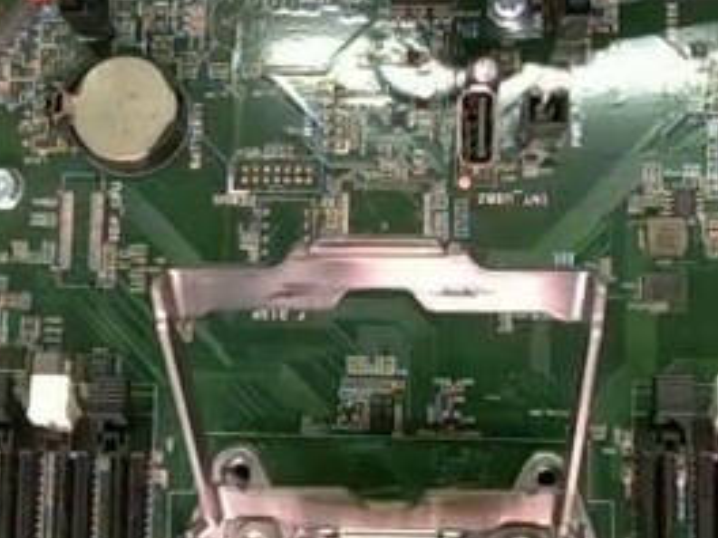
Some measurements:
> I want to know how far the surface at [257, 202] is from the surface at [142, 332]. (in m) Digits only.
0.032
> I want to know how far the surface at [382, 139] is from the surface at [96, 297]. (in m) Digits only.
0.061
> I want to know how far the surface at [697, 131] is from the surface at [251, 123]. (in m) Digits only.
0.083
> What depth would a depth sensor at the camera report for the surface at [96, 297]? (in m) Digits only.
0.202
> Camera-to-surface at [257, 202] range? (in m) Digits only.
0.202
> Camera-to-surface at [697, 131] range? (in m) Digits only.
0.198
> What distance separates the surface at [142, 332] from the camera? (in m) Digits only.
0.200
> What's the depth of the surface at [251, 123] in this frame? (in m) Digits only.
0.204
